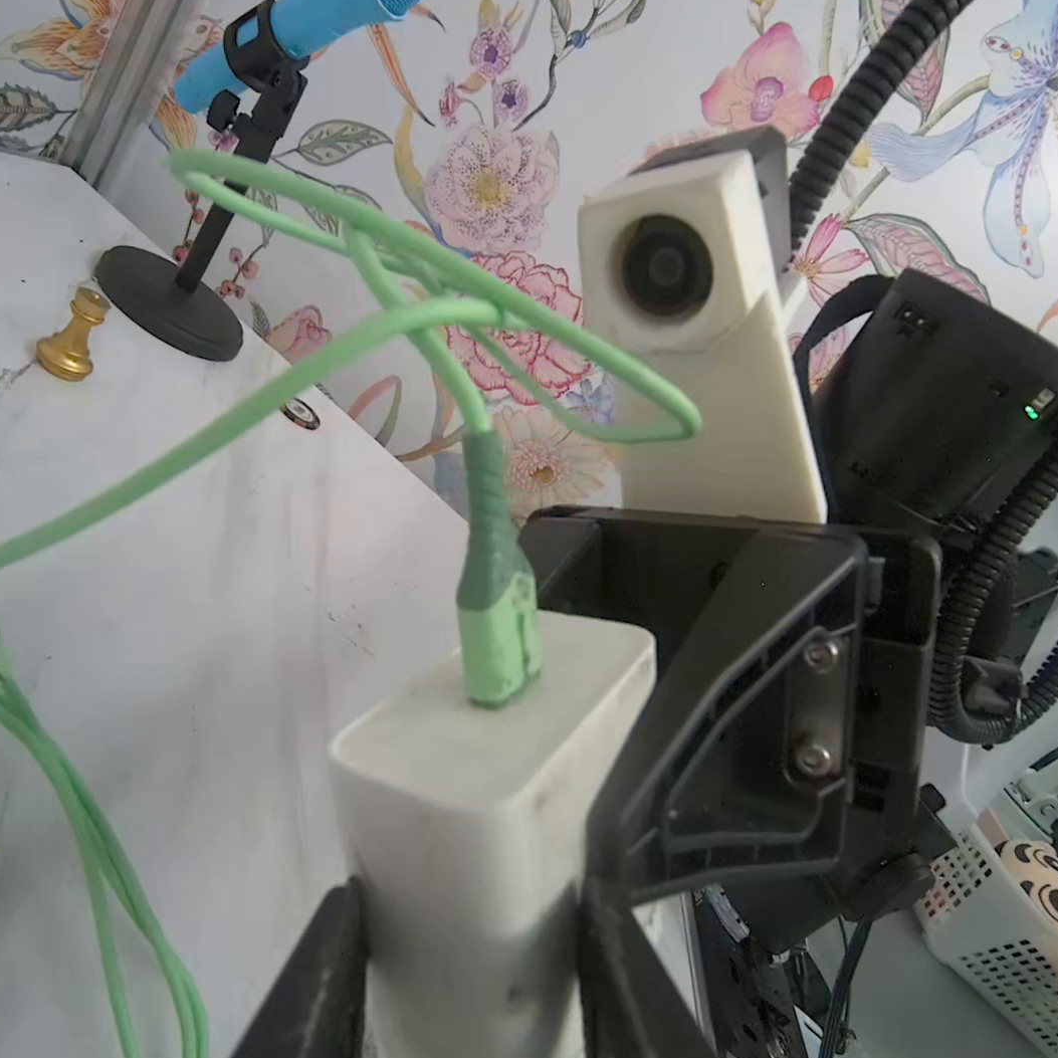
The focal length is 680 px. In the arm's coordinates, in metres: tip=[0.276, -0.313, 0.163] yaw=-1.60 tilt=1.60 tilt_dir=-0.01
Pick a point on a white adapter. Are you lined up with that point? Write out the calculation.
White adapter: pixel (459, 792)
Spot straight below the gripper: (478, 926)
Error right in the picture ≈ -0.019 m
Error up in the picture ≈ -0.007 m (as if seen from straight overhead; perspective puts the point's pixel above the landing spot)
Picture right, in the arm's axes = (cos(yaw), sin(yaw)) = (cos(-1.60), sin(-1.60)) = (-0.029, -1.000)
Picture up, in the arm's axes = (-sin(yaw), cos(yaw)) = (1.000, -0.029)
Move = error right · picture right + error up · picture up = -0.019 · (-0.029, -1.000) + (-0.007) · (1.000, -0.029) = (-0.006, 0.019) m
Target = tip + move = (0.276, -0.313) + (-0.006, 0.019) = (0.270, -0.294) m
Distance to move = √((-0.006)² + 0.019²) = 0.01992 m
Lined up (within 0.02 m)? 0.01992 < 0.02, so yes
